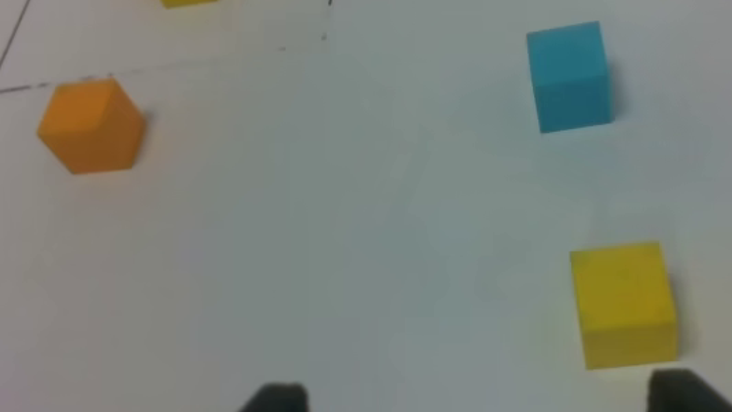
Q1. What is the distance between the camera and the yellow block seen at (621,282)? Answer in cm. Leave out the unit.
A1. 36

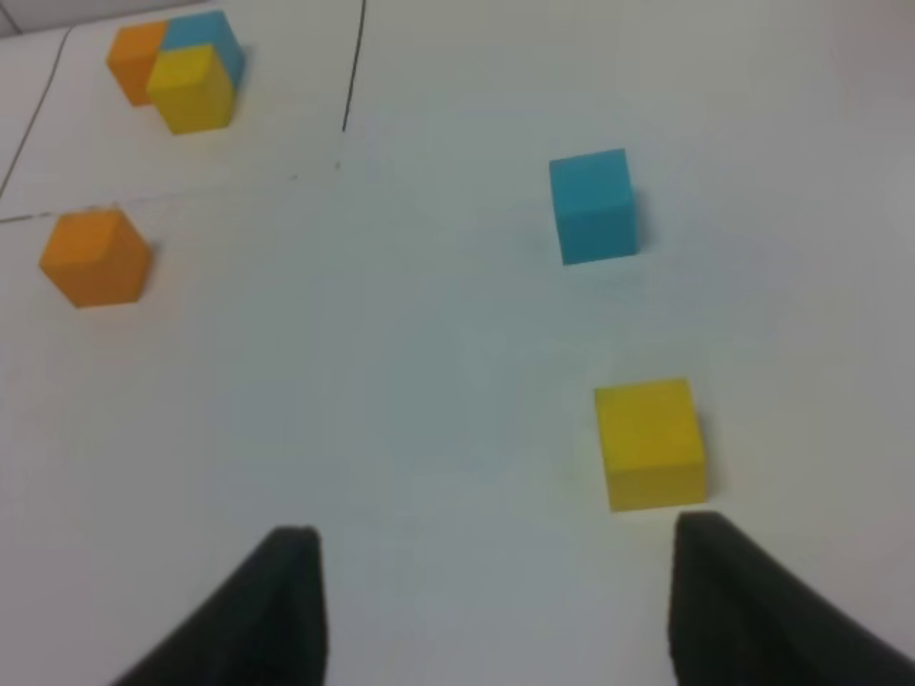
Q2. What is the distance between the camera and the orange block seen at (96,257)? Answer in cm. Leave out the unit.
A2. 48

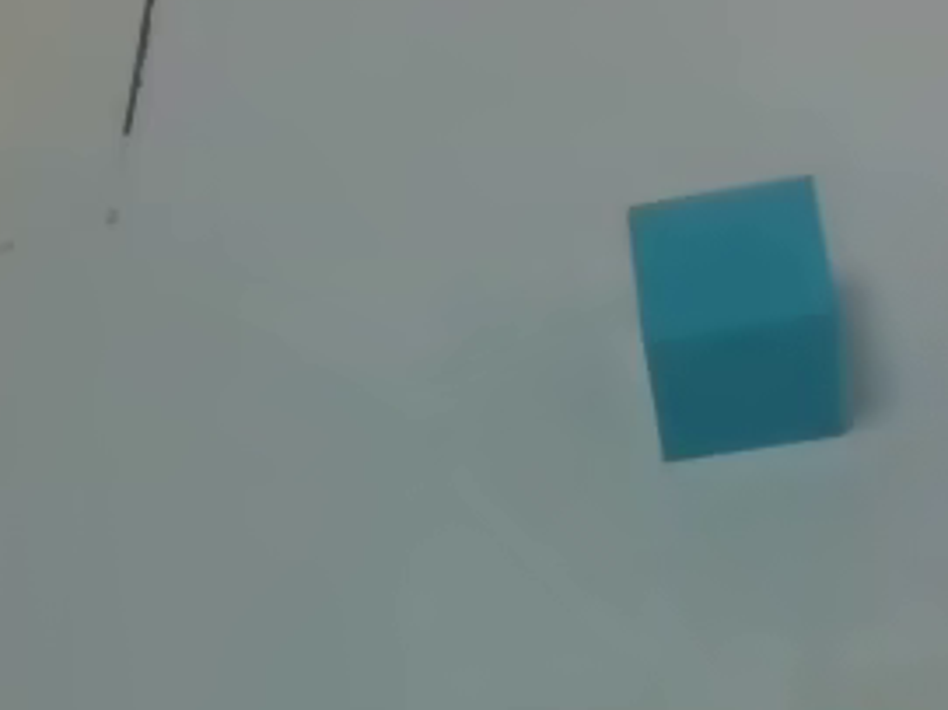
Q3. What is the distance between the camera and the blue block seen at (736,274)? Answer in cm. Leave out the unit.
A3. 44

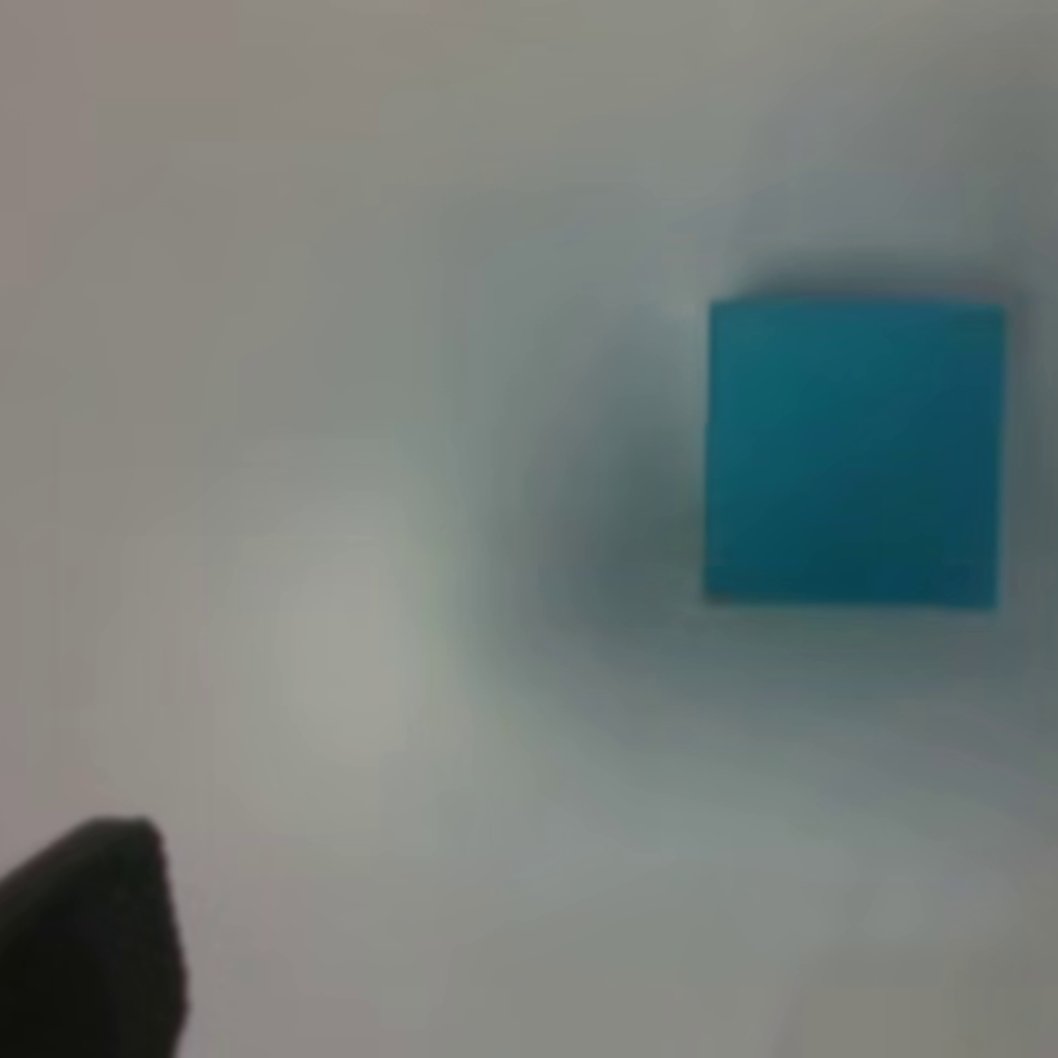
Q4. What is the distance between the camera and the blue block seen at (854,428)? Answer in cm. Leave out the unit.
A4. 17

